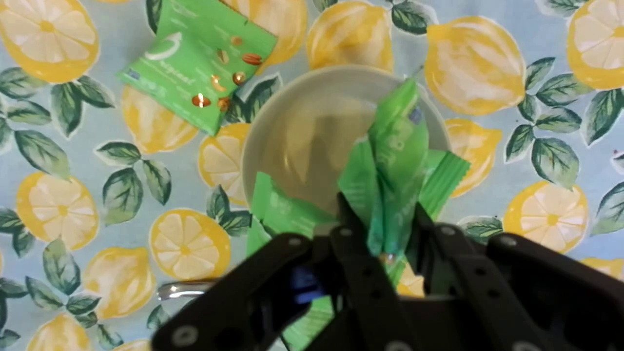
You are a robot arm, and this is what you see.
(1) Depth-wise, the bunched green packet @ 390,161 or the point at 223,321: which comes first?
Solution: the point at 223,321
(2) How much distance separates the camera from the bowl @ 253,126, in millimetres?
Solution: 247 mm
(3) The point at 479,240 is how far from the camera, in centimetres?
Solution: 32.6 cm
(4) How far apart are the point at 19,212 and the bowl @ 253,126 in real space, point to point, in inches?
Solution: 10.0 in
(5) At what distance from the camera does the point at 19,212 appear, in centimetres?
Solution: 33.0 cm
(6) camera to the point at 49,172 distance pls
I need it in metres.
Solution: 0.317 m
